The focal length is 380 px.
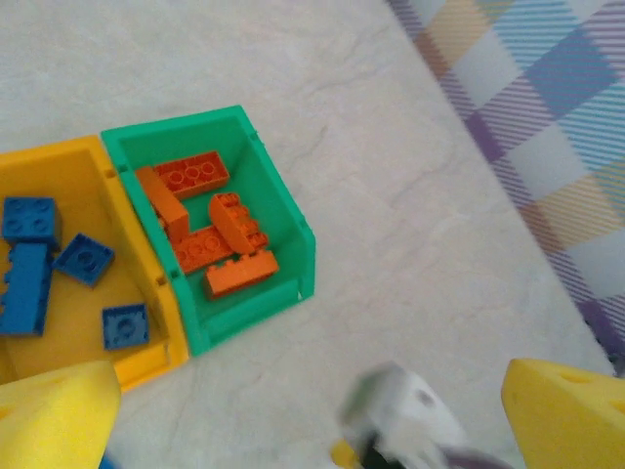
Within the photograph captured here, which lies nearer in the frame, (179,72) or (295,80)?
(179,72)

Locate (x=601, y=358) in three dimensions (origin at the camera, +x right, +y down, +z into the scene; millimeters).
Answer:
(402, 167, 519)

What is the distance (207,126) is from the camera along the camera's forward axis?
1.076 feet

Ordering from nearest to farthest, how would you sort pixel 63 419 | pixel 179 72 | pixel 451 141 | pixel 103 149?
1. pixel 63 419
2. pixel 103 149
3. pixel 179 72
4. pixel 451 141

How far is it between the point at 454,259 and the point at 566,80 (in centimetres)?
30.3

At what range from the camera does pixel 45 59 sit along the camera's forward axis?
37.0 cm

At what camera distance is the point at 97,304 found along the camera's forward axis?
310 millimetres

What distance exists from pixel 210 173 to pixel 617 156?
0.53 meters

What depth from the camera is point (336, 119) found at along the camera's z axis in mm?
489

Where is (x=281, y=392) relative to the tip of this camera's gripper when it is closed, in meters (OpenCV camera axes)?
(-0.023, 0.106, 0.251)

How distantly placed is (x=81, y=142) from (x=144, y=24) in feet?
0.75

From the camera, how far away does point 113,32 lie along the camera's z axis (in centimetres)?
41.0

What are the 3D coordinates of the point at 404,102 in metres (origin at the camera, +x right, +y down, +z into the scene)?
(0.142, -0.193, 0.553)

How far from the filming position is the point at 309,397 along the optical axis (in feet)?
1.15

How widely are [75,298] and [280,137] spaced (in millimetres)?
266

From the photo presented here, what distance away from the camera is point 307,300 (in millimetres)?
385

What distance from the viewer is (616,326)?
0.57m

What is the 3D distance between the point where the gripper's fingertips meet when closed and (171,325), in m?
0.20

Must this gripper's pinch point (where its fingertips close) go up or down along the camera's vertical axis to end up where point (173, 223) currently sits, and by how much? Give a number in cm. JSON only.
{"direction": "up", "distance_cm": 4.5}

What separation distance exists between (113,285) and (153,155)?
0.376 feet

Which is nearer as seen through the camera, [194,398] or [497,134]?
[194,398]

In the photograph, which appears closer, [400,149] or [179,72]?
[179,72]

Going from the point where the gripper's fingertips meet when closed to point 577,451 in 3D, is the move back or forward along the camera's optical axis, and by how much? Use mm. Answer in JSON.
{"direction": "back", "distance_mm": 24}

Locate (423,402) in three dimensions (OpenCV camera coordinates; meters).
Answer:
(0.056, 0.080, 0.183)

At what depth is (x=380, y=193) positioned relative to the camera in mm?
472

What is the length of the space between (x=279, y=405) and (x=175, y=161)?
0.24m

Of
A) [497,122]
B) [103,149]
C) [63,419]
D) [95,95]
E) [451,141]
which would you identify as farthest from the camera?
[497,122]
